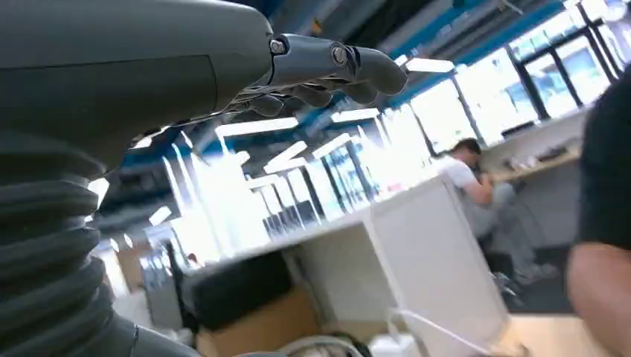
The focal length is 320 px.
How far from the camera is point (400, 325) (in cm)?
35.6

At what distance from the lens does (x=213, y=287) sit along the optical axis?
0.65m
